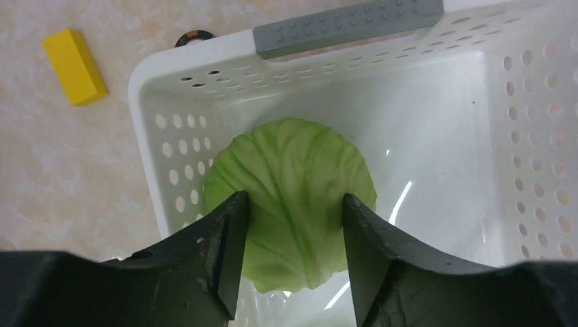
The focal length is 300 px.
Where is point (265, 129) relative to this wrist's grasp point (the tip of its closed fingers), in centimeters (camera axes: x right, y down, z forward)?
(-1.5, -3.7, 0.4)

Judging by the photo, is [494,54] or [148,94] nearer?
[148,94]

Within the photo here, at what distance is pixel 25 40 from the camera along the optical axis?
225 mm

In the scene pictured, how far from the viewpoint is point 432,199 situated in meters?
0.209

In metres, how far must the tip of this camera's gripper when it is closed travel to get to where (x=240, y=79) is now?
0.073

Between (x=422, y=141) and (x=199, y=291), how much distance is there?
0.591 ft

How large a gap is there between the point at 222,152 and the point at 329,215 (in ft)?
0.210

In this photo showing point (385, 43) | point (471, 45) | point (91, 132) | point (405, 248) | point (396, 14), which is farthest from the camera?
point (91, 132)

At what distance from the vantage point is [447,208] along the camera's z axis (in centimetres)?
20.9

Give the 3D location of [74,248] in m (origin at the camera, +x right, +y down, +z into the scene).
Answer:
(-0.187, 0.072, 0.248)

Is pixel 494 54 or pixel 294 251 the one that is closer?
pixel 294 251

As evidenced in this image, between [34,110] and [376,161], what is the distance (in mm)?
271

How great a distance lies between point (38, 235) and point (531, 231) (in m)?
0.365

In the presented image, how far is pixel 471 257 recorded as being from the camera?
21.2 cm

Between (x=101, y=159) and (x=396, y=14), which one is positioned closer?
(x=396, y=14)

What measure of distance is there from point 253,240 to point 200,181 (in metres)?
0.058

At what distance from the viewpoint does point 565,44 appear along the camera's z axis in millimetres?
135

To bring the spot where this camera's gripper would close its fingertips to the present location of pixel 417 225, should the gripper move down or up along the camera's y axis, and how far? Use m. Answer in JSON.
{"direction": "down", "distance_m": 0.025}

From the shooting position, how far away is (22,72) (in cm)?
22.9

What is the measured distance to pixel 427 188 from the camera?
0.685 ft

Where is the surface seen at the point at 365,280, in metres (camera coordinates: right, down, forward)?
(0.022, 0.036, 0.091)

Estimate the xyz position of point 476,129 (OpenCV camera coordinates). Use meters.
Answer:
(0.125, -0.023, 0.199)

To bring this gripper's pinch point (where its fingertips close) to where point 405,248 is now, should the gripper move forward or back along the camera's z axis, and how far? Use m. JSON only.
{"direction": "back", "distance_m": 0.070}

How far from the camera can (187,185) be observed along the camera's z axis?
0.538 ft

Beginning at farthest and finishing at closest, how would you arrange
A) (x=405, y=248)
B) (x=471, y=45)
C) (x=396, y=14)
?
(x=471, y=45) → (x=396, y=14) → (x=405, y=248)

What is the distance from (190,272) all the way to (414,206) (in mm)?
182

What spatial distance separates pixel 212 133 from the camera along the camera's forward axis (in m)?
0.201
